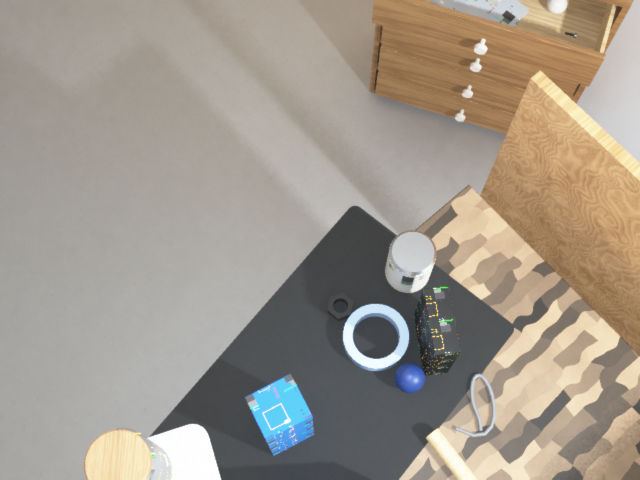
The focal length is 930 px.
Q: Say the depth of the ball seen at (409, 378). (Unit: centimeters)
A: 144 centimetres
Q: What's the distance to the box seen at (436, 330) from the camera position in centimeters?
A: 135 centimetres
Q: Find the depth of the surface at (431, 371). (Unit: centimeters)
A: 146 centimetres
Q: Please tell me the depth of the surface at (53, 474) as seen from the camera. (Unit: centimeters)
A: 224 centimetres
